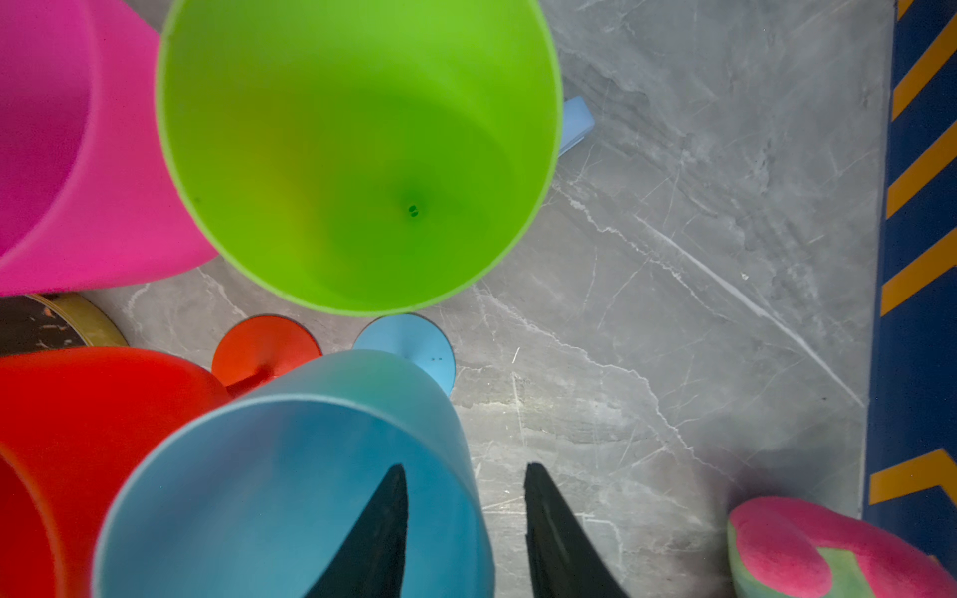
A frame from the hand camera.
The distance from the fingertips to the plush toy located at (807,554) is 23 cm.
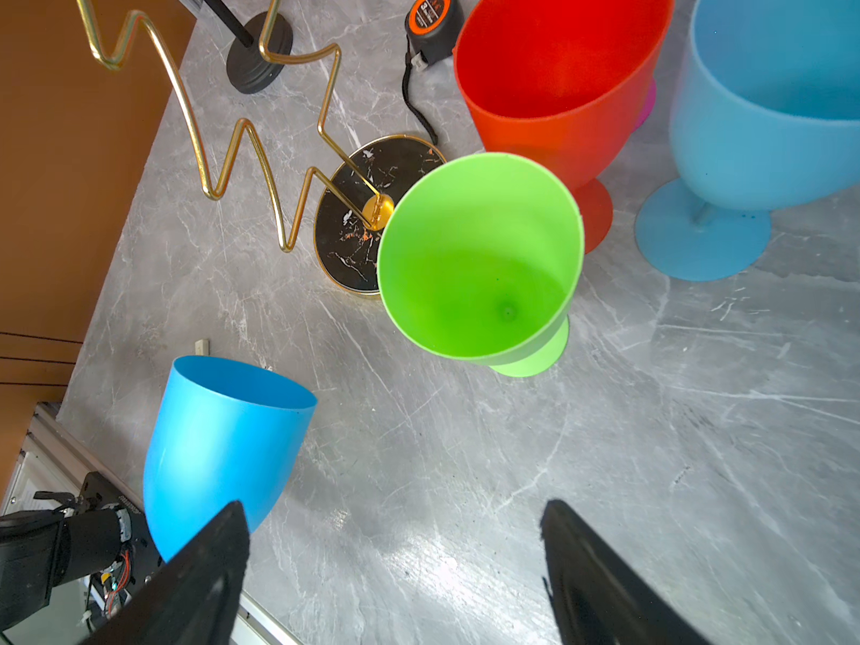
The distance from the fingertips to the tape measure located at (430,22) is 41 cm.
